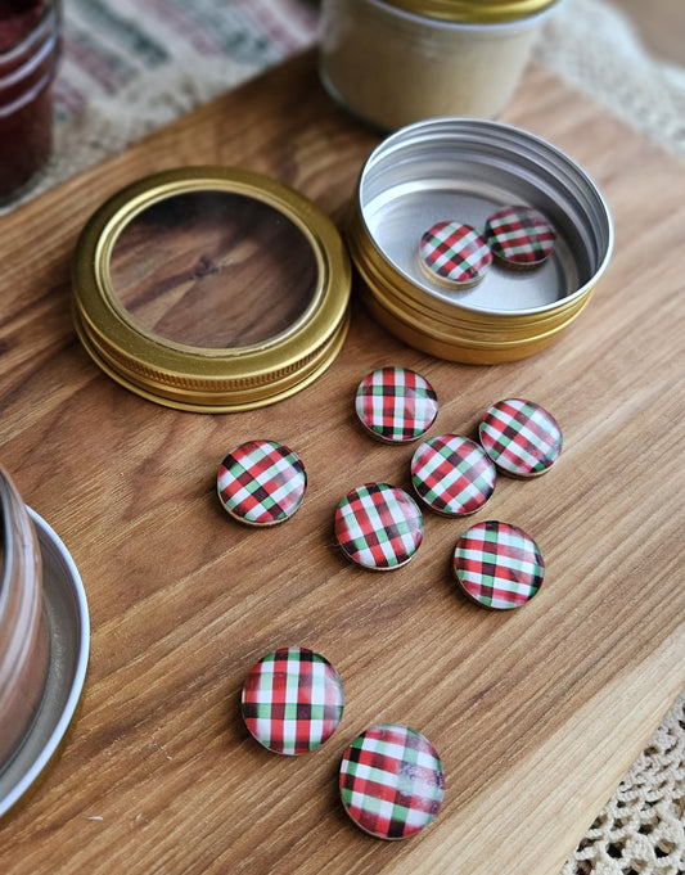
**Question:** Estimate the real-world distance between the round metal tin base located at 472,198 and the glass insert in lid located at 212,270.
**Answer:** Around 7.2 centimetres.

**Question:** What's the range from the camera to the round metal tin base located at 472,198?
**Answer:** Around 39.3 centimetres.

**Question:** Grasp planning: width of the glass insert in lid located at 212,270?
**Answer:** Around 5.1 centimetres.

